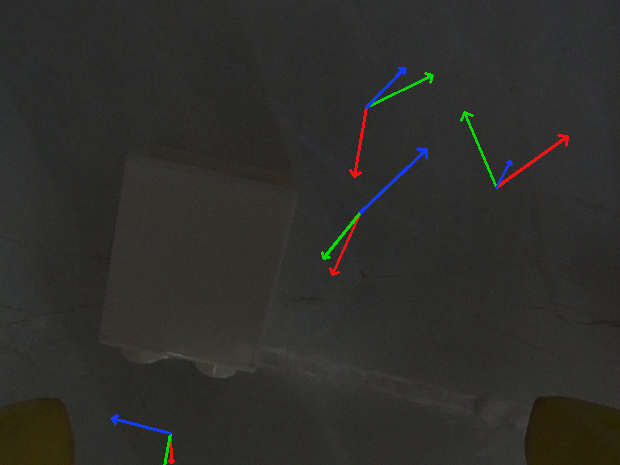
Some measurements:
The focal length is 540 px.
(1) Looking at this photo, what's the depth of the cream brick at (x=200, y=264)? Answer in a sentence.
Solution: The cream brick at (x=200, y=264) lies at roughly 10.0 cm from the camera.
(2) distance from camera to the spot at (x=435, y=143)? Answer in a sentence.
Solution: Along the camera's viewing axis, the spot at (x=435, y=143) is 11.3 cm out.
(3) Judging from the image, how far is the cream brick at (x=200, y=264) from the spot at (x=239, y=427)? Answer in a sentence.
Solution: The direct distance between the cream brick at (x=200, y=264) and the spot at (x=239, y=427) works out to 5.0 cm.
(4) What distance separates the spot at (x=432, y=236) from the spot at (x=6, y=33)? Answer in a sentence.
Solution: Taking depth into account, the spot at (x=432, y=236) and the spot at (x=6, y=33) are 9.6 cm apart.
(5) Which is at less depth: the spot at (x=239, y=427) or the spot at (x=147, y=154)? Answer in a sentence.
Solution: Of the spot at (x=147, y=154) and the spot at (x=239, y=427), the one nearer the lens is the spot at (x=147, y=154).
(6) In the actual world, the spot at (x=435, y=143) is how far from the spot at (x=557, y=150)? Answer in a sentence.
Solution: Taking depth into account, the spot at (x=435, y=143) and the spot at (x=557, y=150) are 2.7 cm apart.
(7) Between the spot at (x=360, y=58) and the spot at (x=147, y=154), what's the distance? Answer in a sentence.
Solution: A string stretched from the spot at (x=360, y=58) to the spot at (x=147, y=154) would measure 4.6 cm.
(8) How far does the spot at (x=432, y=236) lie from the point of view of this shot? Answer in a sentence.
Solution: The camera is separated from the spot at (x=432, y=236) by 11.9 cm.
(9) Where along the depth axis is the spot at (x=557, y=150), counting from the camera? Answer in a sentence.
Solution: The spot at (x=557, y=150) is at a depth of 11.5 cm.
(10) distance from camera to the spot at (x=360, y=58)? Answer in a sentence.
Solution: In camera coordinates, the spot at (x=360, y=58) has a depth of 10.7 cm.
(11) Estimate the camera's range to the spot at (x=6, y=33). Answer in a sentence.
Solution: Along the camera's viewing axis, the spot at (x=6, y=33) is 10.1 cm out.
